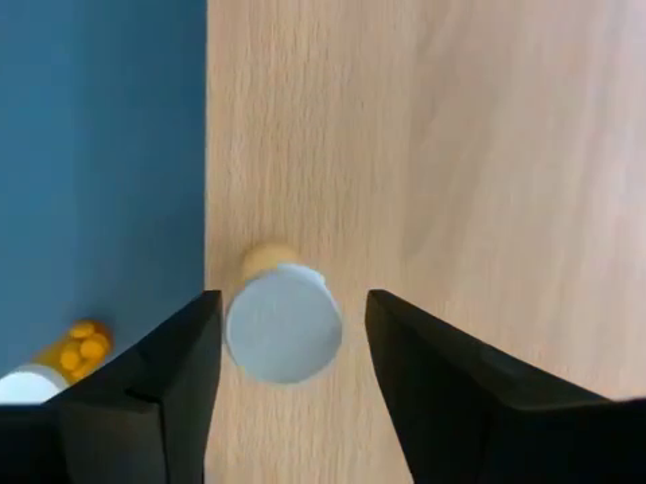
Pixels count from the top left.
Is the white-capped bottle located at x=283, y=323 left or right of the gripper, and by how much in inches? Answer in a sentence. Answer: Laterally, the white-capped bottle located at x=283, y=323 lies away from the gripper tips by 0.2in to the left.
